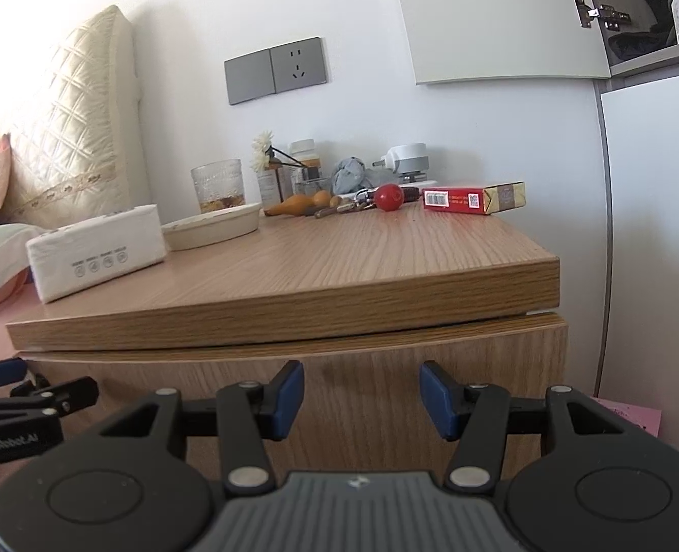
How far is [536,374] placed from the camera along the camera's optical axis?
138 mm

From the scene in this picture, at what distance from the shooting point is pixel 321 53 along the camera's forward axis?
0.541m

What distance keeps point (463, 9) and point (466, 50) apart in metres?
0.074

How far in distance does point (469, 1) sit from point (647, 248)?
0.479m

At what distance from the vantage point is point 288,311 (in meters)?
0.175

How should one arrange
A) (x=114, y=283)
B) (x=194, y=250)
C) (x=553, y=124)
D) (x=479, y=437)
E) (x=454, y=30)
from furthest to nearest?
(x=553, y=124) → (x=454, y=30) → (x=194, y=250) → (x=114, y=283) → (x=479, y=437)

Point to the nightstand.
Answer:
[303,268]

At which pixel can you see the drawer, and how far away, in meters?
(380, 365), 0.161 meters

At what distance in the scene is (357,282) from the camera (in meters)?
0.169

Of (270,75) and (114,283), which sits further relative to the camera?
(270,75)

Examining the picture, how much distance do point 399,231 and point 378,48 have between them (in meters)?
0.421

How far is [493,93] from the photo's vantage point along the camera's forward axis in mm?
523

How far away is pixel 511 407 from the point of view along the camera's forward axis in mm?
86

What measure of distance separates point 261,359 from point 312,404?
31 millimetres

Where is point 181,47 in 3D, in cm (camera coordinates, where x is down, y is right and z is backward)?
(-41.8, -29.6, -55.9)

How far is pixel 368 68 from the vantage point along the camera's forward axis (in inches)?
21.27

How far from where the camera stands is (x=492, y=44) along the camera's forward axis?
1.569 ft

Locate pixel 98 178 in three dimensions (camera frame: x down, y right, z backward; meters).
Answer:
(-0.159, -0.399, -0.518)

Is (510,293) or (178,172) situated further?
(178,172)
